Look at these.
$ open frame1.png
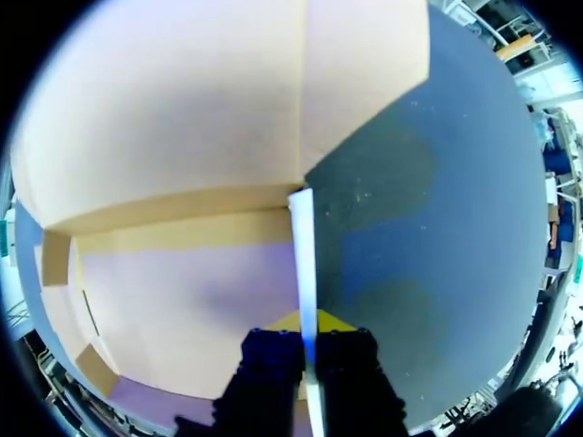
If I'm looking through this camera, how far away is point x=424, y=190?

10.5 cm

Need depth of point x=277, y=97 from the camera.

10.1 cm

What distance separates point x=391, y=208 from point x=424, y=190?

2.9 cm

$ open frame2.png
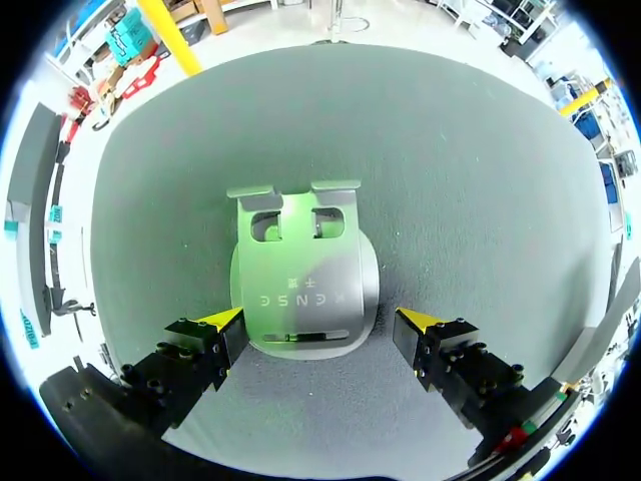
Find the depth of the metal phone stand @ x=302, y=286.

9.5 cm

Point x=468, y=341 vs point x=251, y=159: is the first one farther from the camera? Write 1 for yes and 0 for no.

0

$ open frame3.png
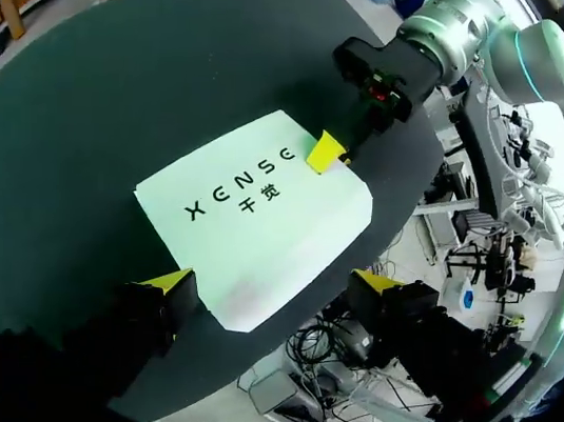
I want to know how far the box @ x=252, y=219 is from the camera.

18.4 cm

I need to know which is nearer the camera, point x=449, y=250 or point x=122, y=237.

point x=122, y=237

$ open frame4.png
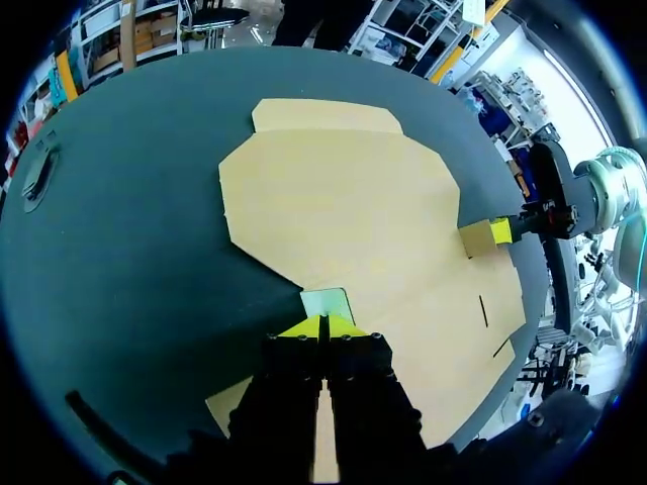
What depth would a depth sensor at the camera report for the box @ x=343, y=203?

16.9 cm

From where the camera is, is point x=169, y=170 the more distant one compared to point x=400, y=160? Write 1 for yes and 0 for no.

0

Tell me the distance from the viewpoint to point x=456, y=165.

27.0 cm

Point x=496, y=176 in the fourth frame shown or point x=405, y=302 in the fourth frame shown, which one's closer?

point x=405, y=302 in the fourth frame shown

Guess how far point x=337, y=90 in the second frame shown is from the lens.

12.4 cm

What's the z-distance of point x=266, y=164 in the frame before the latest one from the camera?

21.2 cm

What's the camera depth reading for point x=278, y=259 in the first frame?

9.9 cm

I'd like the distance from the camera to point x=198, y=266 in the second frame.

11.3 cm

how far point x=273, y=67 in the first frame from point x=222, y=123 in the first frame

5.1 cm

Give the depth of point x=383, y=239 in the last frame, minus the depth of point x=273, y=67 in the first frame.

6.9 cm

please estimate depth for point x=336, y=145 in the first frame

10.3 cm

